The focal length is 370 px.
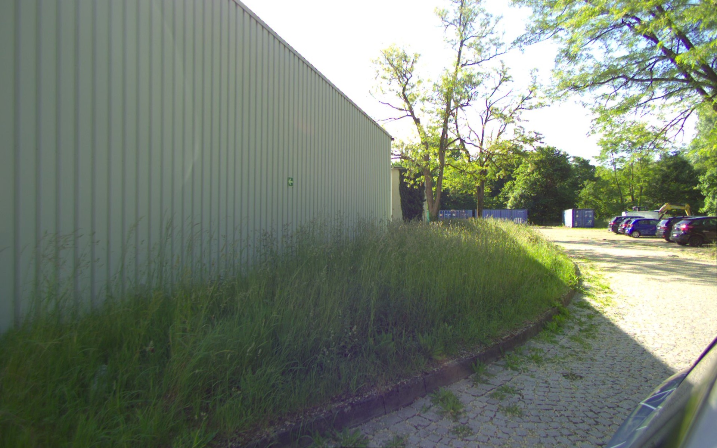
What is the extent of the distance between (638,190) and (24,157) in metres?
71.2

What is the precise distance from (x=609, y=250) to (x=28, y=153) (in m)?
20.7

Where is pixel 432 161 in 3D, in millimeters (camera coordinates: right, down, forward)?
(5150, -3704, 24364)

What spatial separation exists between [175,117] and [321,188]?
4434 mm

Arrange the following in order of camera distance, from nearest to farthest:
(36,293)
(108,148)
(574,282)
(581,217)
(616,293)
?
1. (36,293)
2. (108,148)
3. (616,293)
4. (574,282)
5. (581,217)

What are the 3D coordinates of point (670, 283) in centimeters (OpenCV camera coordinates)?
(742, 143, 870)

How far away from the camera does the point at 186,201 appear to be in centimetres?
572

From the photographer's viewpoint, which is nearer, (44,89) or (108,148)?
(44,89)

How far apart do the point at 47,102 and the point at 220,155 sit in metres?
2.52

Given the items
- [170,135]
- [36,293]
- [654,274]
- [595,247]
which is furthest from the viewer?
[595,247]

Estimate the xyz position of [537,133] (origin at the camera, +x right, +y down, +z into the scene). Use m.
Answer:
(15.04, -6.82, 30.32)

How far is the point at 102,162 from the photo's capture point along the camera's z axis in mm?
4553

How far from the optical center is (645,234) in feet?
98.2

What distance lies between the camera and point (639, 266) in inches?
469

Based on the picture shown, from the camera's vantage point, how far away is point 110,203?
15.4ft

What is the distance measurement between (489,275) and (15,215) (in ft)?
19.7

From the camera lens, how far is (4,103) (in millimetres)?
3683

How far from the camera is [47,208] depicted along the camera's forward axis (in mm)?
4028

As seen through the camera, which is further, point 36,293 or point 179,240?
point 179,240

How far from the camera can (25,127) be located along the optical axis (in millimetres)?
3834

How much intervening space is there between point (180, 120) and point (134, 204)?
143 cm

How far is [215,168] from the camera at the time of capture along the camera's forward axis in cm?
621

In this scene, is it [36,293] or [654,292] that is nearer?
[36,293]
